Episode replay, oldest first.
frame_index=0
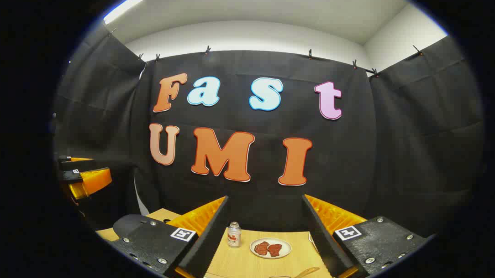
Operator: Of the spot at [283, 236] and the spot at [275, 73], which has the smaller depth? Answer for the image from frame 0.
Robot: The spot at [283, 236].
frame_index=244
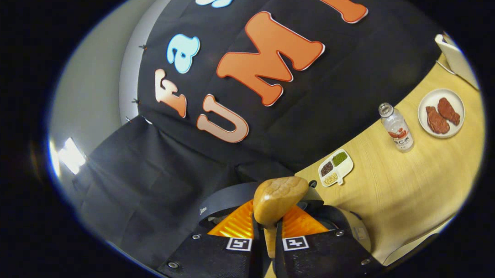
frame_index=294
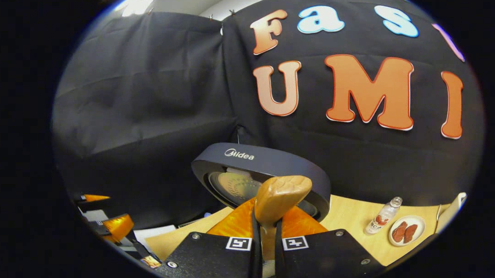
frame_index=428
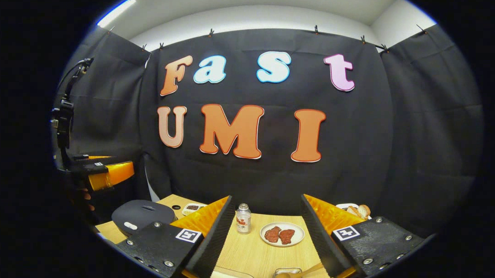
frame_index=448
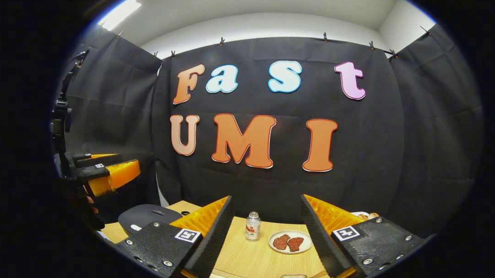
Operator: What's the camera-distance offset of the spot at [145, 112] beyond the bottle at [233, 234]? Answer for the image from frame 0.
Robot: Roughly 12.9 inches.
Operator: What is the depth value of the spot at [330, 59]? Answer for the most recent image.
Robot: I'd say 23.5 inches.
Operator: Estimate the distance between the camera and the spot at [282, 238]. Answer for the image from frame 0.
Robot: Depth: 22.7 inches.
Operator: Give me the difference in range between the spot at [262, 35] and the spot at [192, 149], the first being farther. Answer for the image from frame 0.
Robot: Looks like 15.0 inches.
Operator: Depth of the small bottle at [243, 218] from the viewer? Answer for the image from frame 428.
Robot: 19.3 inches, roughly.
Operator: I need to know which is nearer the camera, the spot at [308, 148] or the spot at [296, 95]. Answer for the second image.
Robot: The spot at [296, 95] is the nearer one.
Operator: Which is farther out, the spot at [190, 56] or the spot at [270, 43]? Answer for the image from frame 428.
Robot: The spot at [190, 56] lies farther out.
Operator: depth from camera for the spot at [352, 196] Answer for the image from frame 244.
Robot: Depth: 13.6 inches.
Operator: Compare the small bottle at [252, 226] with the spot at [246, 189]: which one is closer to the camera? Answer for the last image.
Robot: That's the small bottle at [252, 226].
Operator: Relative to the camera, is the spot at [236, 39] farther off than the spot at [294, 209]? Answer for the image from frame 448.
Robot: Yes.
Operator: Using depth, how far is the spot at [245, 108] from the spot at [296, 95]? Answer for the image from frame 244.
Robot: 8.9 inches or so.
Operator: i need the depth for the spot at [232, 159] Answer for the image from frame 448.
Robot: That's 30.2 inches.
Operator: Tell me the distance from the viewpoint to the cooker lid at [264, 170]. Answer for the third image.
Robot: I'd estimate 4.6 inches.
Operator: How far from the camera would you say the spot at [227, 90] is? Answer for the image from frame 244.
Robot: The camera is 22.8 inches from the spot at [227, 90].
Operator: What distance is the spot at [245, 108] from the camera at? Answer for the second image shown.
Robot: Looks like 24.2 inches.
